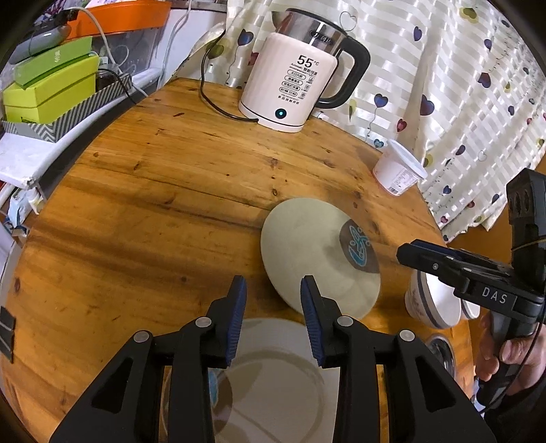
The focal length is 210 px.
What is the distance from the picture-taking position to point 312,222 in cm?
24.1

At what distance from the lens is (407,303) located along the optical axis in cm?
23.2

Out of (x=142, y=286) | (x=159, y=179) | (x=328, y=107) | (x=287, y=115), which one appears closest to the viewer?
(x=142, y=286)

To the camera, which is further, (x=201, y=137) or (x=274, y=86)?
(x=274, y=86)

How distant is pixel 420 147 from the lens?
0.491 metres

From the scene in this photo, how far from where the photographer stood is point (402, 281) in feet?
0.871

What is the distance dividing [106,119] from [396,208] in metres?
0.629

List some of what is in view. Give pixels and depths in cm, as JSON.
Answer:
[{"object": "patterned bowl", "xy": [430, 307], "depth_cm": 17.9}, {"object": "pale green plate", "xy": [307, 249], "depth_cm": 22.2}, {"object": "white lidded tub", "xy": [399, 167], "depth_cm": 35.6}, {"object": "white electric kettle", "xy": [290, 85], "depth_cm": 29.6}, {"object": "white plate", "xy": [273, 375], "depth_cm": 12.9}, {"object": "round wooden table", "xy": [154, 191], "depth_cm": 19.8}]

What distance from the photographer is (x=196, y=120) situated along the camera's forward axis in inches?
11.74

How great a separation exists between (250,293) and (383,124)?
2.145 ft

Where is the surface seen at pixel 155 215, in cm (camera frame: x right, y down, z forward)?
(-11.4, -1.3, 18.4)

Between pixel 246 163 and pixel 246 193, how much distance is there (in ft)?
0.194

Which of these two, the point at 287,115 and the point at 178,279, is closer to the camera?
the point at 178,279

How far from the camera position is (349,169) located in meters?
0.390

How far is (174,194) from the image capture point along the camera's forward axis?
0.206m

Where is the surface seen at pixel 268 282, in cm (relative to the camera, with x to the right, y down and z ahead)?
(-0.3, 5.1, 19.2)

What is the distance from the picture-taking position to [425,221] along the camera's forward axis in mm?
429

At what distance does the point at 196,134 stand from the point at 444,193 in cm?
106.2
